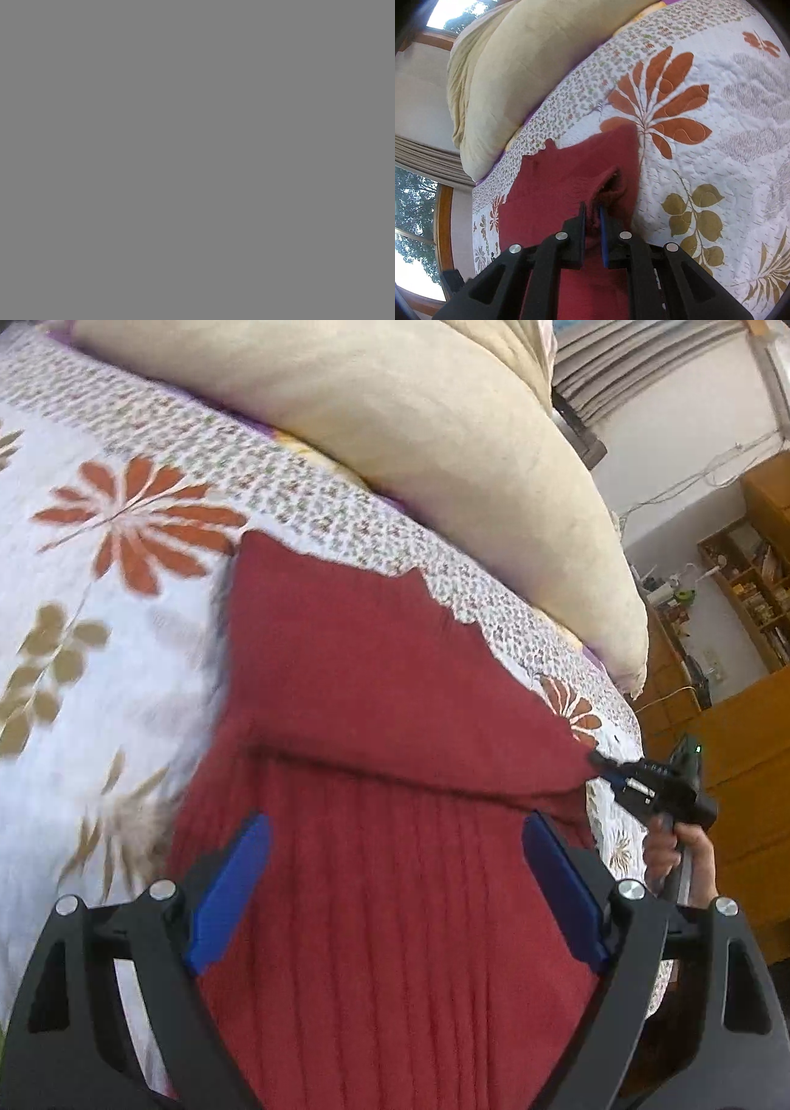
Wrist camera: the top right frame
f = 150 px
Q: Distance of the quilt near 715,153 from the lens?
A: Approximately 92mm.
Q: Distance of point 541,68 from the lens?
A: Approximately 304mm.
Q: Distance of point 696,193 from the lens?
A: Approximately 101mm.
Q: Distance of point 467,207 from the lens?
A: Approximately 1039mm.
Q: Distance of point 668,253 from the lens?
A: Approximately 63mm.
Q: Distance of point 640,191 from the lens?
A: Approximately 144mm.
